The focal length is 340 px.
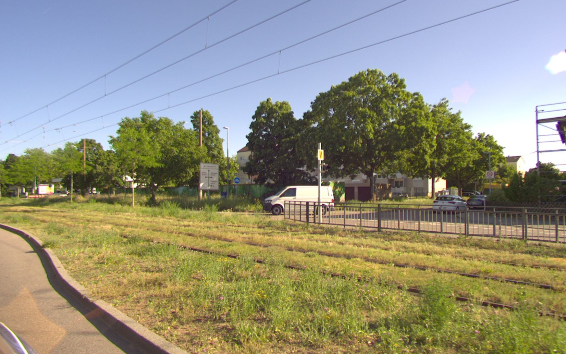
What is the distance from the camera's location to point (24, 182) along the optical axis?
137ft

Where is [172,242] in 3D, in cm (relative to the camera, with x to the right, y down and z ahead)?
(-357, 206, 1124)

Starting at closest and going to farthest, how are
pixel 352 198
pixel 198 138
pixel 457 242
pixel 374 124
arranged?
pixel 457 242 < pixel 374 124 < pixel 198 138 < pixel 352 198

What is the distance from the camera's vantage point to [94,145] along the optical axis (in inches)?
2907

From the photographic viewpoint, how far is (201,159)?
39.1m

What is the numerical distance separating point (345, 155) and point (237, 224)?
16.9m

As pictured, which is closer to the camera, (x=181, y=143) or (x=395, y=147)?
(x=395, y=147)

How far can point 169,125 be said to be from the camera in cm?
3806

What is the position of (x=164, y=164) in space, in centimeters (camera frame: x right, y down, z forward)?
(-1251, -125, 3668)

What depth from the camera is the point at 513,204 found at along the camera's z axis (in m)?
20.5

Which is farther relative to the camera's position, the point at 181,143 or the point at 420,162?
the point at 181,143

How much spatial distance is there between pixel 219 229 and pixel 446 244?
30.4 feet

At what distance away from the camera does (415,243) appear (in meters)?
10.0

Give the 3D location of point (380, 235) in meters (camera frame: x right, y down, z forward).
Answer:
(3.39, 2.00, 11.82)

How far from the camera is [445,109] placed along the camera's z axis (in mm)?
47910

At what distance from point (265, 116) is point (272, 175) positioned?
6601mm

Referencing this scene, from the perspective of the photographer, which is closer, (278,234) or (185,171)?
(278,234)

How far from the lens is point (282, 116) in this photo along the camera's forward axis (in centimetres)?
3355

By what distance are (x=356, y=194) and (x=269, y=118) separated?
1939cm

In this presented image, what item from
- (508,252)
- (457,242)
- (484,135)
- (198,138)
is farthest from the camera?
(484,135)

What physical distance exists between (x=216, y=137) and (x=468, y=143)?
3389 centimetres

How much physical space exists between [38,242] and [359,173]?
27.3 m

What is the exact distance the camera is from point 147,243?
36.6ft
